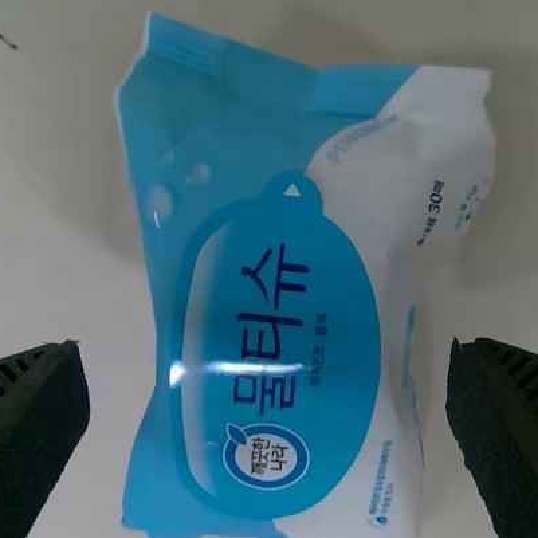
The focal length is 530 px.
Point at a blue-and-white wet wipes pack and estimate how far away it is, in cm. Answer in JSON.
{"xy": [302, 193], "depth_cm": 11.4}
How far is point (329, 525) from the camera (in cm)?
13.3
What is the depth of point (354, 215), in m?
0.12
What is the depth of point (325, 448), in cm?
12.2
